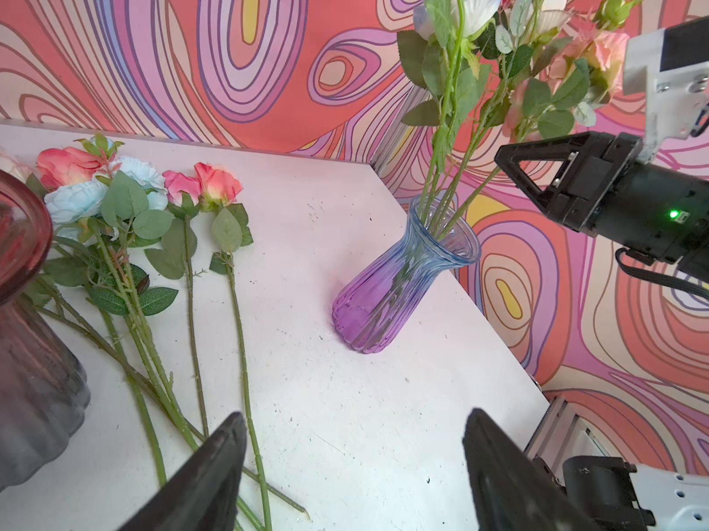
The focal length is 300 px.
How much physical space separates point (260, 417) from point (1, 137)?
1.556 feet

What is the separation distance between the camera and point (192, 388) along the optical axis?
0.320m

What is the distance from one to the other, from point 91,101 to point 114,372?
16.24 inches

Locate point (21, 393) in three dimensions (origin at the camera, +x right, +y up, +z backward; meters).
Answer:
(-0.195, -0.070, -0.174)

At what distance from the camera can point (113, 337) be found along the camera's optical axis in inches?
12.12

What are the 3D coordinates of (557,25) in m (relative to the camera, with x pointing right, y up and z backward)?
(0.231, 0.256, -0.334)

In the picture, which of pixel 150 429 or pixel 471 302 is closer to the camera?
pixel 150 429

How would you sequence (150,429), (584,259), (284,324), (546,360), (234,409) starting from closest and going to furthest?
(150,429)
(234,409)
(284,324)
(584,259)
(546,360)

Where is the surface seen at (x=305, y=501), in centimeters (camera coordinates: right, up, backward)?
(-5.1, -22.8, -31.0)

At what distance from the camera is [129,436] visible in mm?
273

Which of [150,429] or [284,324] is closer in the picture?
[150,429]

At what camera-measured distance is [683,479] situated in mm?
315

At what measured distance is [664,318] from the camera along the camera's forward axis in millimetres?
518

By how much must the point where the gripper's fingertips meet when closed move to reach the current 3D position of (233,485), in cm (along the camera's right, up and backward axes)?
(-3.3, -0.9, 1.1)

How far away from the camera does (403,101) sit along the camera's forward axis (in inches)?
31.67

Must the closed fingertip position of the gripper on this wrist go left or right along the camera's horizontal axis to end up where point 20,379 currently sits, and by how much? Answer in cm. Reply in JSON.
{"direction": "left", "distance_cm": 19.0}

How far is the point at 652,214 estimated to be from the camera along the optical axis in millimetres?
210

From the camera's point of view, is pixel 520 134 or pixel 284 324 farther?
pixel 284 324

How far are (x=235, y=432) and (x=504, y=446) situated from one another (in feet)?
0.239

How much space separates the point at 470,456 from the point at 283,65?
0.663 m

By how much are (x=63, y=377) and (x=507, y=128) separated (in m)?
0.479

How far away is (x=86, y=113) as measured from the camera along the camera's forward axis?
46.3cm

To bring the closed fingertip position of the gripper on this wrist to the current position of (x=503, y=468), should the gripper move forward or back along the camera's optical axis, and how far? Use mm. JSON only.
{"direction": "back", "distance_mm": 22}

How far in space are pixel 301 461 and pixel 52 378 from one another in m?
0.234

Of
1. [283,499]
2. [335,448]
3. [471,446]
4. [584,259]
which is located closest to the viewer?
[471,446]

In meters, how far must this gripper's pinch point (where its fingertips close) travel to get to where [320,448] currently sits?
0.296

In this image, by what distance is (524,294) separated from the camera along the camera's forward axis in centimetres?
67.7
